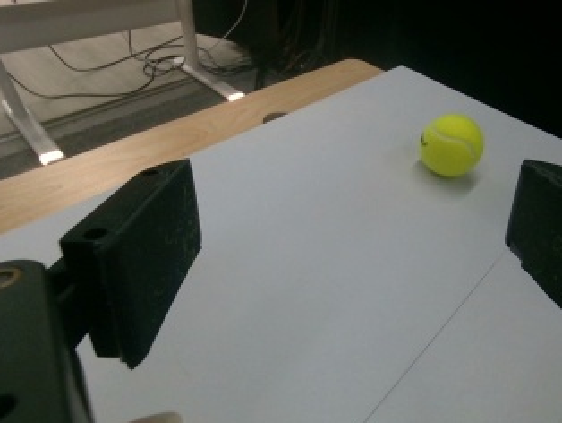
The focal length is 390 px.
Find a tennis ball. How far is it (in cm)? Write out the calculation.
Pixel: (451, 146)
Opposite edges: (451, 113), (451, 176)
Size in pixels = 176 − 113 = 63 px
Actual size ≈ 6.4 cm
Distance = focal length × actual size / size in pixels = 390 × 6.4 / 63 = 39.6 cm
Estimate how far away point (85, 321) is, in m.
0.070
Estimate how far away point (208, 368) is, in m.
0.251
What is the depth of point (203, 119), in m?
0.503
